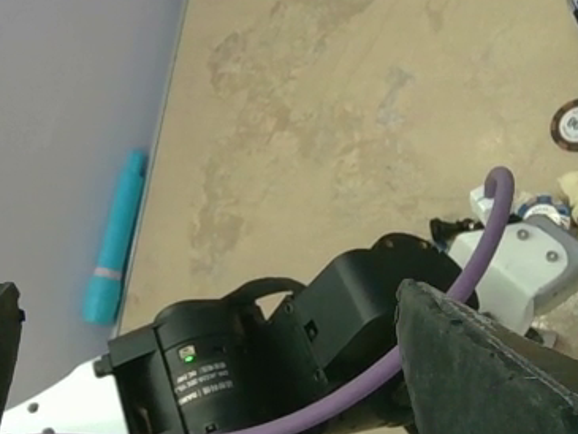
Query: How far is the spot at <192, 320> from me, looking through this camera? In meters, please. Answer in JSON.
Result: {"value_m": 0.326}
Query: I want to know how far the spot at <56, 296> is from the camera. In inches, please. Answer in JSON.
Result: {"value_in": 33.4}
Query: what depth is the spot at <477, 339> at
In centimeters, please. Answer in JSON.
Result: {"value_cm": 11.4}
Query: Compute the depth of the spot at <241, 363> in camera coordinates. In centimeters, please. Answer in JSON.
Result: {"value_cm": 32.0}
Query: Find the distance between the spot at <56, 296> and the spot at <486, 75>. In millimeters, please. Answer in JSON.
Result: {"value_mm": 570}
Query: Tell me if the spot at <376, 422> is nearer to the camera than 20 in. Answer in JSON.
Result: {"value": true}
